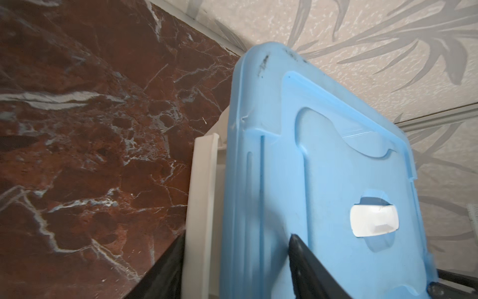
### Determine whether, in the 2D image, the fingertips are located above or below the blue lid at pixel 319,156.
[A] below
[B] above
[A] below

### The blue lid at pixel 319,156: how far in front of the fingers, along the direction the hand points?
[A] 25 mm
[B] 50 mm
[B] 50 mm

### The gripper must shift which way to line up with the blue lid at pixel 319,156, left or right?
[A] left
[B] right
[B] right

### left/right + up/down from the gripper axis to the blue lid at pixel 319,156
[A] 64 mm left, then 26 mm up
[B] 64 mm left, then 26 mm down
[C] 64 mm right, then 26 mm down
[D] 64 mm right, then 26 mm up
[D] 64 mm right, then 26 mm up

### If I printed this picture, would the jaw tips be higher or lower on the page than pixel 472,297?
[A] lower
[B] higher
[B] higher

